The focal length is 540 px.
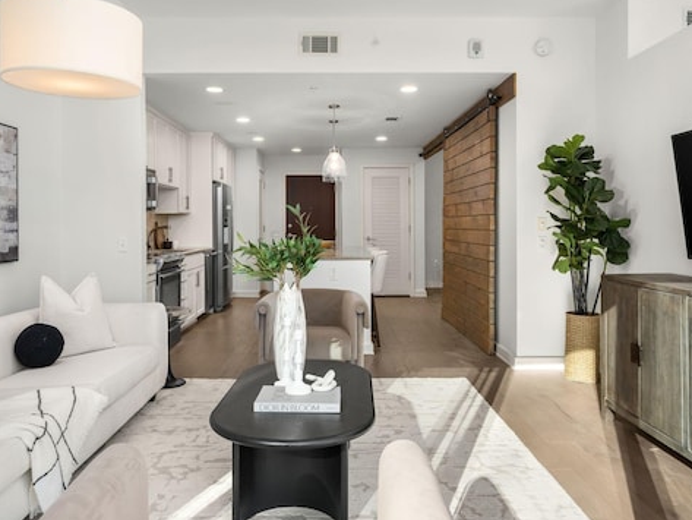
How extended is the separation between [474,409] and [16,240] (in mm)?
3312

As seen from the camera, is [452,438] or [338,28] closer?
[452,438]

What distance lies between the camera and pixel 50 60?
1664 millimetres

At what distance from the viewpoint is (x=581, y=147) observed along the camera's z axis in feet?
14.3

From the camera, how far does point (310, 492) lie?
2.25m

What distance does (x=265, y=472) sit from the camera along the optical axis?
7.39 feet

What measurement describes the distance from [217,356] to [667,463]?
145 inches

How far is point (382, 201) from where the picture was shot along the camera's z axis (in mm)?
9433

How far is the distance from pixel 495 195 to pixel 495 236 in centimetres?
38

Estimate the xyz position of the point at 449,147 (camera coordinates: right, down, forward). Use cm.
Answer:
(130, -141, 675)

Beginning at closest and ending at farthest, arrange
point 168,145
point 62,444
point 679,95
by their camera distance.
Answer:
point 62,444 < point 679,95 < point 168,145

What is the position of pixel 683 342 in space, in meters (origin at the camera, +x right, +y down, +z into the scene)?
(1.67, 0.40, 2.68)

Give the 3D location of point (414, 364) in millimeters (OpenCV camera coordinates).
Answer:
(615, 926, 4844)

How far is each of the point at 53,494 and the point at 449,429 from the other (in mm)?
2085

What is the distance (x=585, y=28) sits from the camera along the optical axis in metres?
4.50

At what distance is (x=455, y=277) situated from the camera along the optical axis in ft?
21.1

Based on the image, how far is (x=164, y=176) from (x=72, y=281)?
7.72 ft

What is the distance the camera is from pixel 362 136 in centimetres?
816

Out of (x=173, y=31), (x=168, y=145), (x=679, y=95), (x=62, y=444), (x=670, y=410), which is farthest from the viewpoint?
(x=168, y=145)

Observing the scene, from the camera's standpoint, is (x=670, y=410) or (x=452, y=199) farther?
(x=452, y=199)

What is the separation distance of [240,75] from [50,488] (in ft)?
11.3

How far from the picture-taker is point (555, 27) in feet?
14.8

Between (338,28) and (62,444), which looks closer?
(62,444)
